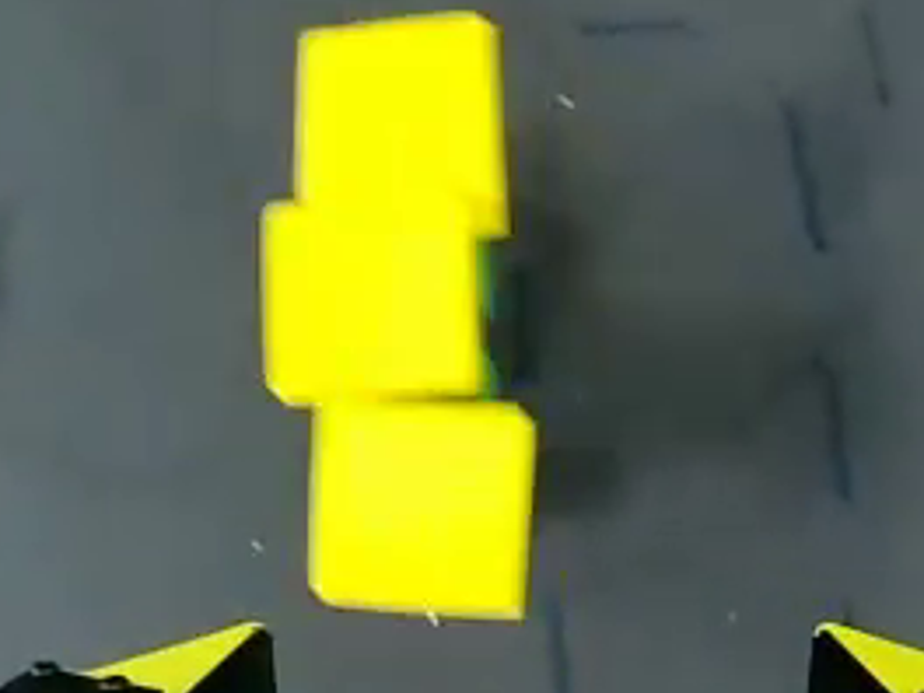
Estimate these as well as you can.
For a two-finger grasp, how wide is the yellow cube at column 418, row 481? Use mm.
roughly 32mm
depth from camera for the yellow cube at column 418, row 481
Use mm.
roughly 104mm
